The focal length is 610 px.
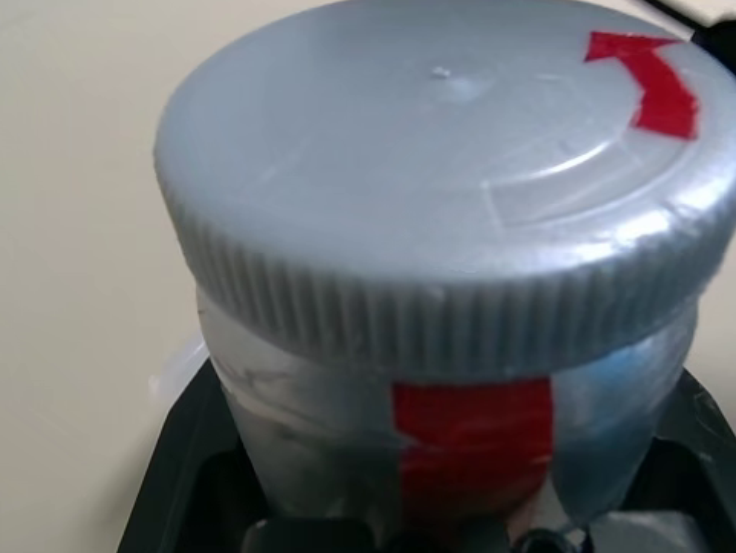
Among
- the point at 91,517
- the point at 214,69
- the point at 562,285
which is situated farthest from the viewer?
the point at 91,517

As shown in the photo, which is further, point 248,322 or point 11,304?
point 11,304

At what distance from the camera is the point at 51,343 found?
0.24 m

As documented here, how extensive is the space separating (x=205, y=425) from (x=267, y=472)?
0.041ft

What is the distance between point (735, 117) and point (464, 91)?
0.03 m

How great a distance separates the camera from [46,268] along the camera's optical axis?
0.28 metres

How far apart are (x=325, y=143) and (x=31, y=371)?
21.9 centimetres

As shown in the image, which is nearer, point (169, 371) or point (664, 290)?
point (664, 290)

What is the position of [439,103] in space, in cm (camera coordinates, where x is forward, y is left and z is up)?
(6.5, -0.8, 1.9)

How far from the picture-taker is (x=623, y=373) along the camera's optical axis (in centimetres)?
6.2

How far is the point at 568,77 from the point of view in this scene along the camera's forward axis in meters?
0.07

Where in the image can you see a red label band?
[475,431]

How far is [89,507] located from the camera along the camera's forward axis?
19.8 centimetres

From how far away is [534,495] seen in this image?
67mm

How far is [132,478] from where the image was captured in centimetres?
20.5

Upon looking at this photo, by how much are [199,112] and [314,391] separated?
33 mm

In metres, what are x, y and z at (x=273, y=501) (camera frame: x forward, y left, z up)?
(0.082, 0.013, -0.031)

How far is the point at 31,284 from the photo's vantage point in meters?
0.27
